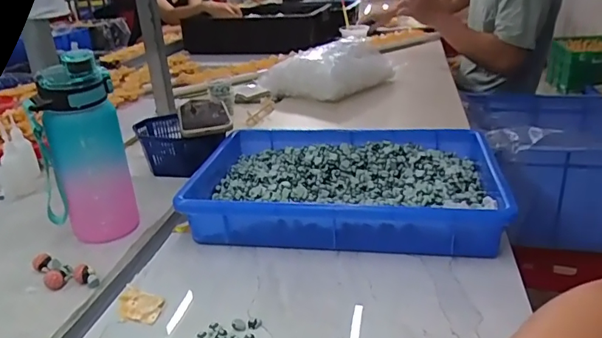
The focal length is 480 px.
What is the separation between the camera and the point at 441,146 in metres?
0.693

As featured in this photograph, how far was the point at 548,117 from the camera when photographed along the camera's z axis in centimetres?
133.1

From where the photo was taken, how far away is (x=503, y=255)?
518 mm

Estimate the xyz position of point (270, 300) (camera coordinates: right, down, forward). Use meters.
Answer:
(-0.030, 0.128, 0.474)

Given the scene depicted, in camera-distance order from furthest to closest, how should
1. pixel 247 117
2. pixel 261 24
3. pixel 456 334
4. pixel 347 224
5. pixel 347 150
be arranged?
pixel 261 24 → pixel 247 117 → pixel 347 150 → pixel 347 224 → pixel 456 334

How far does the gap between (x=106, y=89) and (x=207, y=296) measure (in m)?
0.265

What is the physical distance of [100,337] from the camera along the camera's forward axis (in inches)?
17.44

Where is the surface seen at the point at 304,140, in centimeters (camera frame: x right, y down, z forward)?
(0.6, -4.3, 72.9)

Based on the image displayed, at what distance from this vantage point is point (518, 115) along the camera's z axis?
52.68 inches

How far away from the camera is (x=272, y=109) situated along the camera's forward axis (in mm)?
1093

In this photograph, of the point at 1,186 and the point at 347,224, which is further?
the point at 1,186

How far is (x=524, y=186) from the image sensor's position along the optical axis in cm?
101.7

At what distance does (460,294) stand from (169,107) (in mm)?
735

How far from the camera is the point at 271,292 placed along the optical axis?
1.595 ft

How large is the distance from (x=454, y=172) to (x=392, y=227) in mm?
147

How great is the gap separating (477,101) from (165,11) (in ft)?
4.307

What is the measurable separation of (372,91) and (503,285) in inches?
30.66

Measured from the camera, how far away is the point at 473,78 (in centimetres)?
152.3

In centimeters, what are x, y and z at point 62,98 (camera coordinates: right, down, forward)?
(-25.5, -7.5, 51.8)

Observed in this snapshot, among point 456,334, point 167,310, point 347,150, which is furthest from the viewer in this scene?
point 347,150

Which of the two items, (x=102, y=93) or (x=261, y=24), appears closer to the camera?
(x=102, y=93)

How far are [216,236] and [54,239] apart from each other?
0.210 meters
